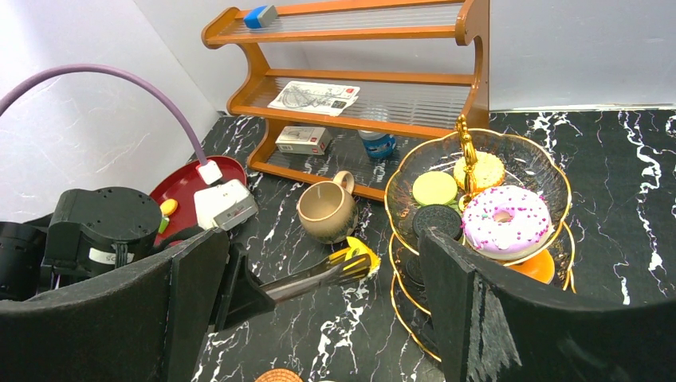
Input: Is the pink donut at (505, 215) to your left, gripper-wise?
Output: No
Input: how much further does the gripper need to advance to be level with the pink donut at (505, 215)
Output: 0.089 metres
